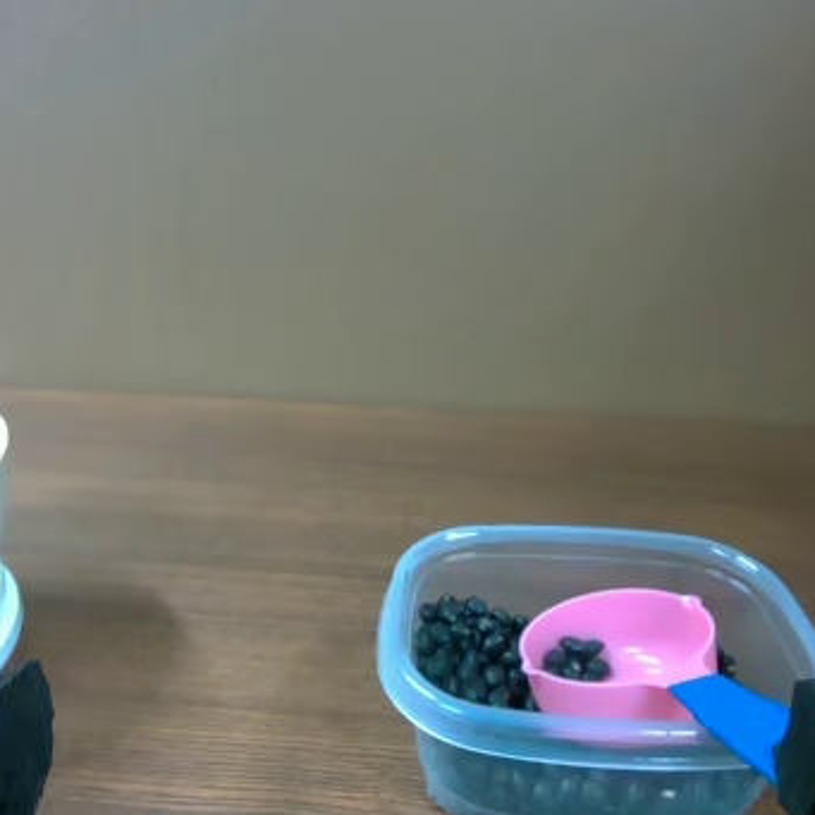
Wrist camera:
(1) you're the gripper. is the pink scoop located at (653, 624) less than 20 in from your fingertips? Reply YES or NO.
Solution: YES
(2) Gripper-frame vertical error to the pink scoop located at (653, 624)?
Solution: 5.3 in down
